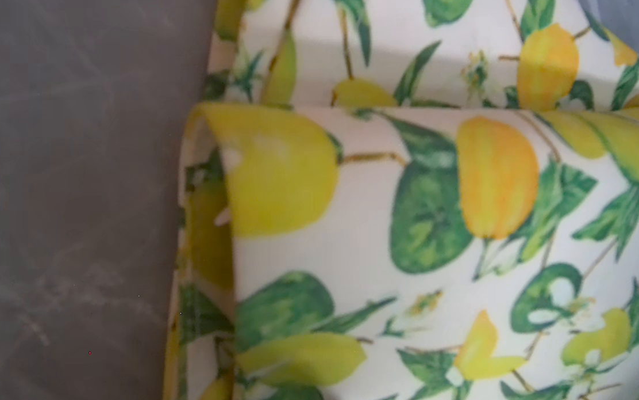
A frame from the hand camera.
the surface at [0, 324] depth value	7.2 centimetres.
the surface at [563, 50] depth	10.6 centimetres.
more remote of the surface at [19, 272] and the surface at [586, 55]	The surface at [586, 55].
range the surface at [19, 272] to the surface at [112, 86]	3.7 centimetres.
